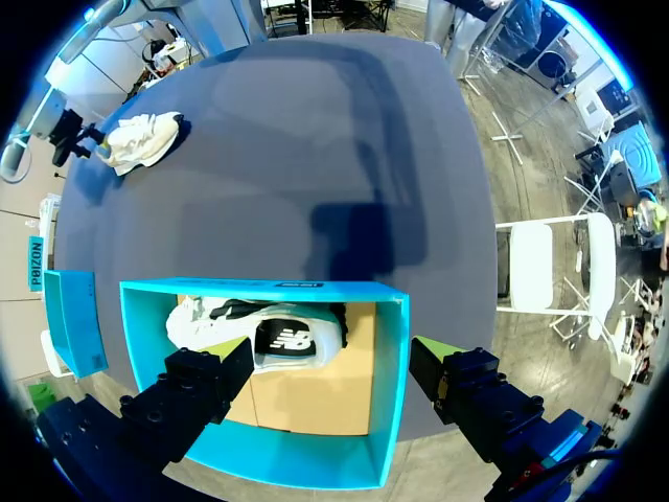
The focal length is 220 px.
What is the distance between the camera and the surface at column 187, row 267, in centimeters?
34.2cm
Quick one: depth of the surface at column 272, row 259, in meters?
0.338m
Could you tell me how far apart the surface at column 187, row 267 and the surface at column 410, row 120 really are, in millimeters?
498mm
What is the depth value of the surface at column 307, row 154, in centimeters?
34.6cm
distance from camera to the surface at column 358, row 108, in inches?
13.7in
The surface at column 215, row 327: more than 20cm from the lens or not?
yes
